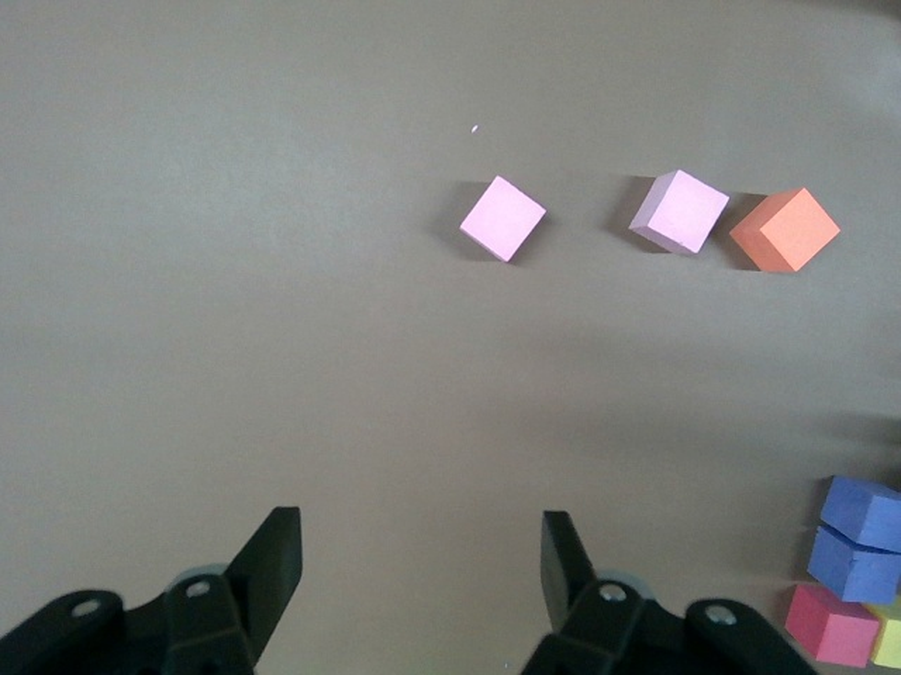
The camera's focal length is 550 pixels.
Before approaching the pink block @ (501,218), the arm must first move 56 millimetres right and 152 millimetres up.
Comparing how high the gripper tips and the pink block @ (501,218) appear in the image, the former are lower.
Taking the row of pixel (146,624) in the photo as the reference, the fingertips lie above it.
